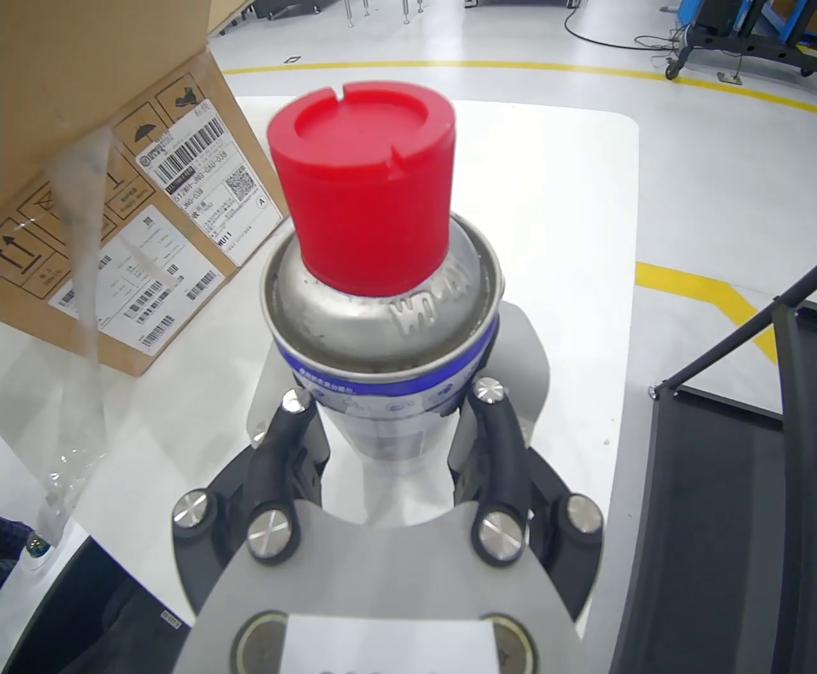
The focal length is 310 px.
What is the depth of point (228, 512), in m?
0.073
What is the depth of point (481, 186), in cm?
31.6
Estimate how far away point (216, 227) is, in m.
0.279
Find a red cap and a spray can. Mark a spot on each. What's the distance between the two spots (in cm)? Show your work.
Red cap: pixel (364, 164), depth ~ 4.6 cm
Spray can: pixel (381, 295), depth ~ 6.7 cm
Difference in the image plane ~ 1.8 cm
Depth difference = 6.7 - 4.6 = 2.1 cm
Straight-line distance = sqrt(difference in the image plane**2 + depth difference**2) = sqrt(1.8**2 + 2.1**2) = 2.8 cm
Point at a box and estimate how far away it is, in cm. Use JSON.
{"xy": [194, 195], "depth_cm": 25.2}
